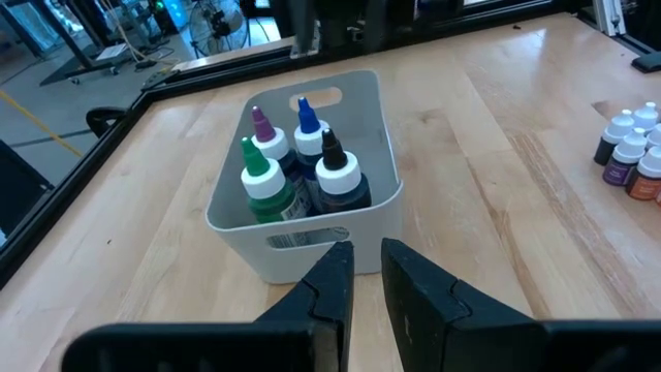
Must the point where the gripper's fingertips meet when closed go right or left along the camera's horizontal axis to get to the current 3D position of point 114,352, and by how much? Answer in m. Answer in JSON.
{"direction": "left", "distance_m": 0.034}

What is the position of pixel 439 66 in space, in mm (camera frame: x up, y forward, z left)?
(175, 474, -151)

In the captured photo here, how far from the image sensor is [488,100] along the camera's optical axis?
39.0 centimetres

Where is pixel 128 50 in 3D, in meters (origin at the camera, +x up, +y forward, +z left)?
(1.493, 3.549, 2.192)

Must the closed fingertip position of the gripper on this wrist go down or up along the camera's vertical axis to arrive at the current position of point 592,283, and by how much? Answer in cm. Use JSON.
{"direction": "down", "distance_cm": 4.3}

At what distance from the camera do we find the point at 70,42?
3433 millimetres

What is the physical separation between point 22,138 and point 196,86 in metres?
3.192

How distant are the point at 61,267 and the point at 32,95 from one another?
179.55 inches

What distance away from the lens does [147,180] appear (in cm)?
43.1

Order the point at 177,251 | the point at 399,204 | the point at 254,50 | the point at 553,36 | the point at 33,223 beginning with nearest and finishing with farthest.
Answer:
the point at 399,204 → the point at 177,251 → the point at 33,223 → the point at 553,36 → the point at 254,50

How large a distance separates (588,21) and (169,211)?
614 mm

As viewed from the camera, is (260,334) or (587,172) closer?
(260,334)

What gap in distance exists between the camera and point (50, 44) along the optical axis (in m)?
3.758

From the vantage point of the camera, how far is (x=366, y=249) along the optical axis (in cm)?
23.4

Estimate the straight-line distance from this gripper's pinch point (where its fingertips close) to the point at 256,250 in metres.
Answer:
0.140

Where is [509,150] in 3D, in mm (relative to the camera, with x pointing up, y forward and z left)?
(38, 323, -172)

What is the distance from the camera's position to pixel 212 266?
304 mm

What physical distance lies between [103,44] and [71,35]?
11.86 inches

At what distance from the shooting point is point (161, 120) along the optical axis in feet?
1.807

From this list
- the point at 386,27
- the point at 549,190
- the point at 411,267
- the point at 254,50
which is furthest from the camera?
the point at 254,50

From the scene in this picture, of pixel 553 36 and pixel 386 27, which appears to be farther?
pixel 553 36

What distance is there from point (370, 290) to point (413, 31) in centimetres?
44.7

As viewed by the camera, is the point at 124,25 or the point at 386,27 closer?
the point at 386,27

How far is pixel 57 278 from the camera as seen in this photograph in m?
0.337

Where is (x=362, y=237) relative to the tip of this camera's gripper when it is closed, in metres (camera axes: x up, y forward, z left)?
(-0.013, 0.113, -0.009)

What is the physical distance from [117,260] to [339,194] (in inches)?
10.37

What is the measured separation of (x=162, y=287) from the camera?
0.976 feet
